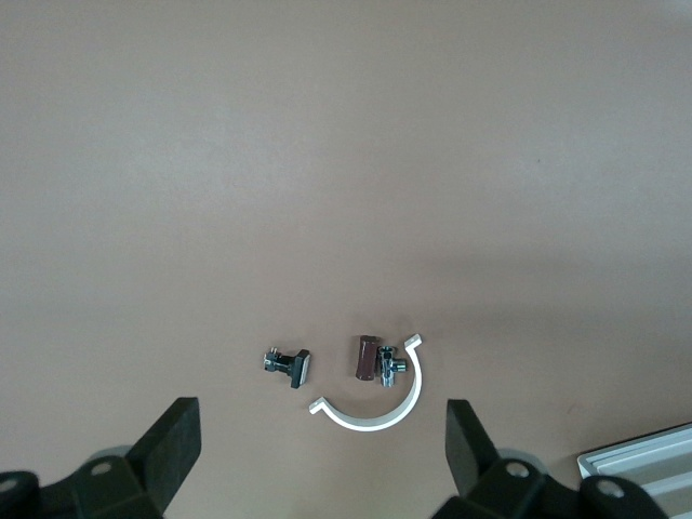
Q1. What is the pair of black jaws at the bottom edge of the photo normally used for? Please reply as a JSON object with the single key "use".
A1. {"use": "gripping and holding objects"}

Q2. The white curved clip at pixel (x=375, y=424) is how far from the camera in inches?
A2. Around 24.9 inches.

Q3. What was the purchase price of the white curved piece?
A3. The photo does not show what the white curved piece cost, so its price cannot be determined.

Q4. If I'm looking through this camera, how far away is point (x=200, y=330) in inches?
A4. The camera is 24.7 inches from point (x=200, y=330).

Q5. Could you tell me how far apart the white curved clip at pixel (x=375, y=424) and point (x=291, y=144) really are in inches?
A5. Best guess: 17.0 inches.

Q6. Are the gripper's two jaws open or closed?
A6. They are open.

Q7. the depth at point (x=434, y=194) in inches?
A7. The depth is 23.7 inches.

